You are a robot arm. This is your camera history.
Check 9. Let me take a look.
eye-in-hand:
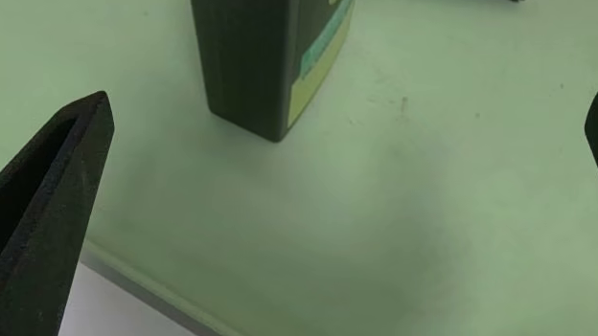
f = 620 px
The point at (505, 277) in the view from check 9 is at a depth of 223 mm.
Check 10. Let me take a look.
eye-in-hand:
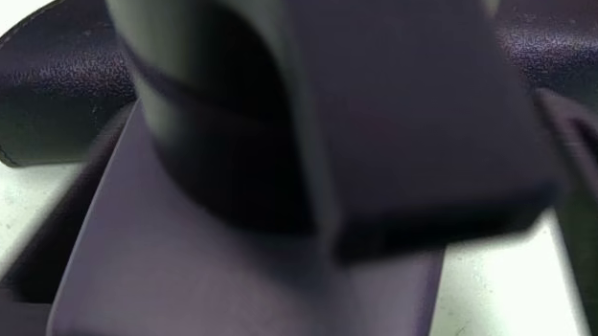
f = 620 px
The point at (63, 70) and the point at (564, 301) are 139 mm apart.
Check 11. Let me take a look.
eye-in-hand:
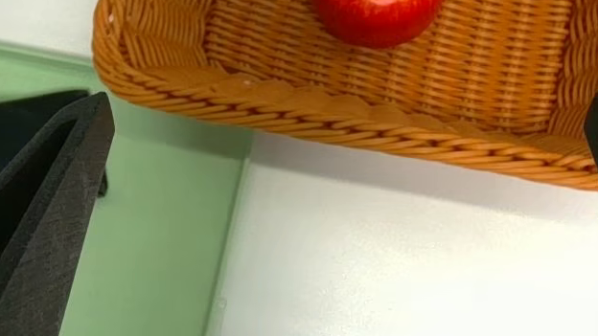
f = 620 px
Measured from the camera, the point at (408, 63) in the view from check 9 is 258 mm away.
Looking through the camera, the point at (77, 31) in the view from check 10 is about 158 mm away.
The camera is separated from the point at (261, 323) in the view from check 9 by 214 mm.
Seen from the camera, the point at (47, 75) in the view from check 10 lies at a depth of 153 mm.
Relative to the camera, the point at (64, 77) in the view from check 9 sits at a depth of 248 mm.
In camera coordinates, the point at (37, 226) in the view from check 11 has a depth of 85 mm.
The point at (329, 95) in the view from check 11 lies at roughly 374 mm from the camera.
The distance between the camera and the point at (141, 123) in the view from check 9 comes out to 241 mm.
